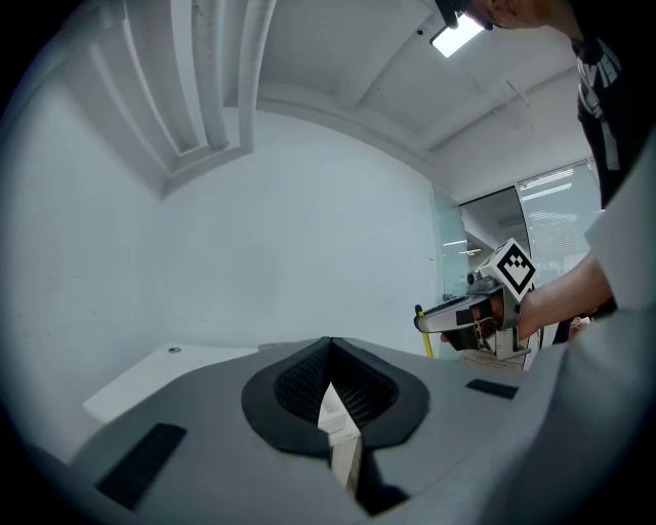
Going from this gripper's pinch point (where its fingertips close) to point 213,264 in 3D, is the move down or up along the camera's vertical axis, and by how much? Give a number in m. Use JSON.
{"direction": "up", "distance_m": 0.044}

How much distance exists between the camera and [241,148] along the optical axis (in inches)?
33.07

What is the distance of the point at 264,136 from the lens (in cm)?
91.5

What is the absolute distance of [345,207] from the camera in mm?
1108

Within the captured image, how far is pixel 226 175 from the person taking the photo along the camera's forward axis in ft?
2.628

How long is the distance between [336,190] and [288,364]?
1.186 meters

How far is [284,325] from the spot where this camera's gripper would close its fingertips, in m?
0.865

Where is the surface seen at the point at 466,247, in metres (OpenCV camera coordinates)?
(1.963, -0.210, 1.776)

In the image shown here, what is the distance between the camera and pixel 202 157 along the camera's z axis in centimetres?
73.9

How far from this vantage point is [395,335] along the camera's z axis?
1.175 meters

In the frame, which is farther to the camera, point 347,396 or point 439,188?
point 439,188

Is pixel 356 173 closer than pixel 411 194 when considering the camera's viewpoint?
Yes

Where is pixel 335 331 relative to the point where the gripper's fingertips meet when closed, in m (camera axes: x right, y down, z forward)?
(0.034, 0.412, 0.871)

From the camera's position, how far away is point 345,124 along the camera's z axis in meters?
1.420

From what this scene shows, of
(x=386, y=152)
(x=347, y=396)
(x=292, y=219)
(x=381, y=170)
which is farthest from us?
(x=386, y=152)

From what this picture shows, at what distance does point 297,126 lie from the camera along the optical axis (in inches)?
40.38

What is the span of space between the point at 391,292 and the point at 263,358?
1259 mm

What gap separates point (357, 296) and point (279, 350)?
1029 millimetres

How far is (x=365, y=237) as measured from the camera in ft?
3.755

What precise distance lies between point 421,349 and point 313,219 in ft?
5.205

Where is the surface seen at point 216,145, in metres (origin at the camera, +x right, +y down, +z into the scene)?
(-0.753, -0.785, 0.747)

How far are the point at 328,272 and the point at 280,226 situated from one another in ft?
1.387

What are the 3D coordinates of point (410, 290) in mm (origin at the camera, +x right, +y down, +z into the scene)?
(731, 257, 1289)

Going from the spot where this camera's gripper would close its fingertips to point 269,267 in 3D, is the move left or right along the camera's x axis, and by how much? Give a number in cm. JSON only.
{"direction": "left", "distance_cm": 35.9}

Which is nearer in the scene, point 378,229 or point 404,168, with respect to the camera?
point 378,229

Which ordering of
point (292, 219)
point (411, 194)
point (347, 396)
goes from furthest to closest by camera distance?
point (411, 194), point (292, 219), point (347, 396)

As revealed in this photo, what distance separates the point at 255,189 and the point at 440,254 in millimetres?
1882
